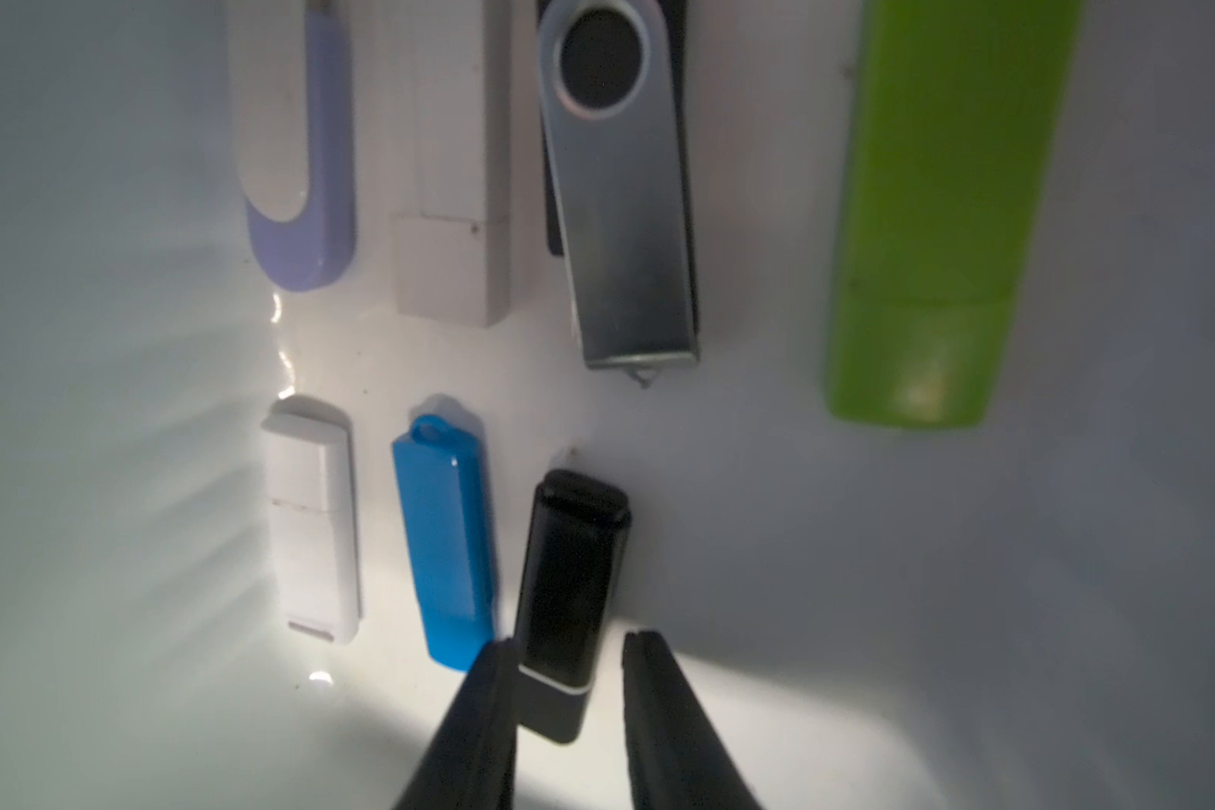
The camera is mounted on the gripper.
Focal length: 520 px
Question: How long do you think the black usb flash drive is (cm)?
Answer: about 5.3 cm

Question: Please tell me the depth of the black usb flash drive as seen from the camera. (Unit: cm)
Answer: about 9.2 cm

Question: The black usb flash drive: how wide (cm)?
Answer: about 1.6 cm

